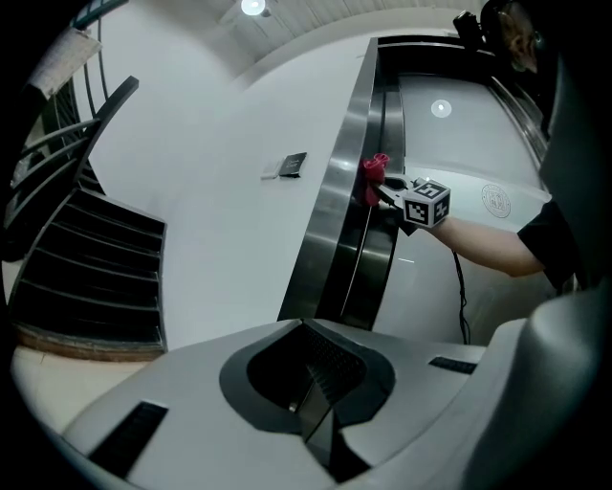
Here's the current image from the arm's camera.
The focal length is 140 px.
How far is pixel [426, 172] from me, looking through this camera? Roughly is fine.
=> approx. 39cm
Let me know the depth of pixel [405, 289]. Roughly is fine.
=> approx. 34cm
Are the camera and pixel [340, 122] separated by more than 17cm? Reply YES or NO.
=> YES
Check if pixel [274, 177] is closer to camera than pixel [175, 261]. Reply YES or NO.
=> YES
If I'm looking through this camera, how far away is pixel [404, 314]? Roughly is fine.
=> approx. 33cm
